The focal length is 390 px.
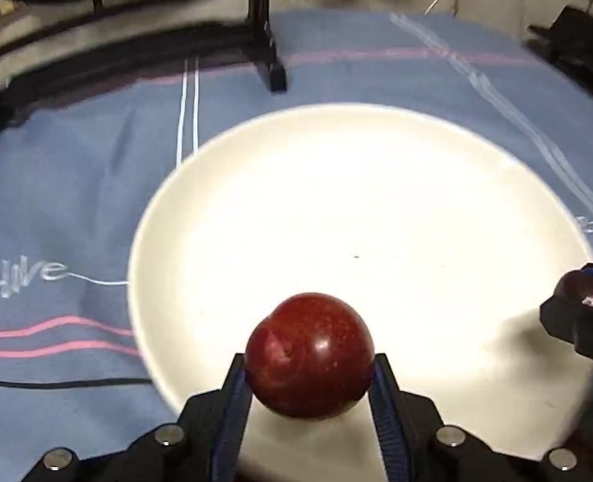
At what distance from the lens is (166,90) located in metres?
0.369

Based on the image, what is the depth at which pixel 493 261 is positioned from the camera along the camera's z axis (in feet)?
0.683

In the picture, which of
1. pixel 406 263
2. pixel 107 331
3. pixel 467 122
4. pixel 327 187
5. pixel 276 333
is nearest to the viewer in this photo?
pixel 276 333

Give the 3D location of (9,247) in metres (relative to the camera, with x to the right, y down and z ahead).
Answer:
(-0.206, 0.001, 0.218)

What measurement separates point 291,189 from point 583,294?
0.585 feet

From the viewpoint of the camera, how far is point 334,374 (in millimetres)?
96

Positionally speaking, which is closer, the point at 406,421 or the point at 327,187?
the point at 406,421

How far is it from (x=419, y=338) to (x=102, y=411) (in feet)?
0.524

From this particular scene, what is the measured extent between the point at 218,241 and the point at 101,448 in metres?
0.128

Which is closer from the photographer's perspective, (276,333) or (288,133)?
(276,333)

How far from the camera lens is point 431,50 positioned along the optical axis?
0.416m

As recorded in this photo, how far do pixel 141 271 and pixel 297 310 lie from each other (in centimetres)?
10.1

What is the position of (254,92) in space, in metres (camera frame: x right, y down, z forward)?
(-0.042, -0.149, 0.365)

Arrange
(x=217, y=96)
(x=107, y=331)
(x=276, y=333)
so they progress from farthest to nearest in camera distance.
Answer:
(x=217, y=96) → (x=107, y=331) → (x=276, y=333)

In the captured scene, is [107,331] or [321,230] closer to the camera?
[107,331]

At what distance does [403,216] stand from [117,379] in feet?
0.611

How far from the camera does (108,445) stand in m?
0.143

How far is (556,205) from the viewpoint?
0.205m

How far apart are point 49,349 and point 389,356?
17.9cm

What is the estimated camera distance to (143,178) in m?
0.266

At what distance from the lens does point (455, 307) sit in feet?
0.624

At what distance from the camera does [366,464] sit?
13.4cm

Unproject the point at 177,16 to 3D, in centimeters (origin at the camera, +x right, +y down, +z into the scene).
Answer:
(-31.7, -59.9, 86.0)
